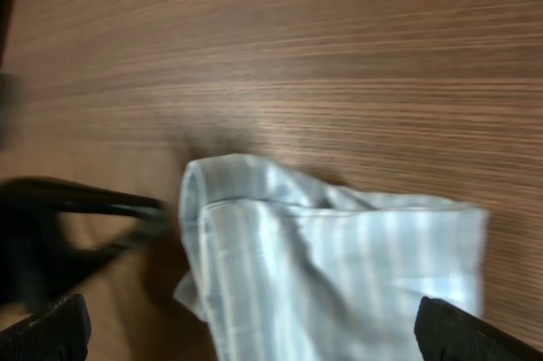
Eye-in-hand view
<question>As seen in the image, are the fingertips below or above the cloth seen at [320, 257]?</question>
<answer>below</answer>
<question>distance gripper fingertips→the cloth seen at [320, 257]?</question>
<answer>about 5.2 centimeters</answer>
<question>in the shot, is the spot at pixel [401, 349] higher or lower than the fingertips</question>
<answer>lower</answer>
